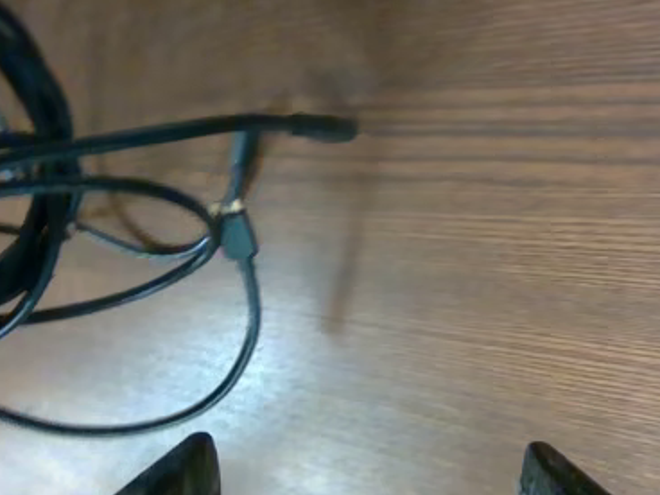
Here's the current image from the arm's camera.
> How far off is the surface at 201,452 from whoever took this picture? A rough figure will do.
3 inches.
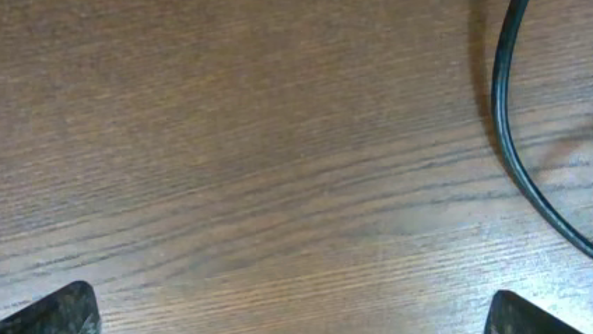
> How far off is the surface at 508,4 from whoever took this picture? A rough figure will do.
7 inches.
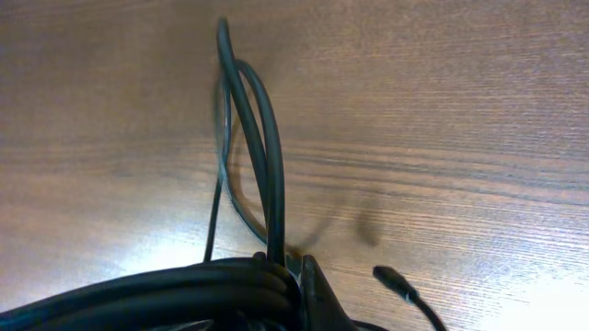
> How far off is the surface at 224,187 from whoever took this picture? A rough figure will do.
11 inches.
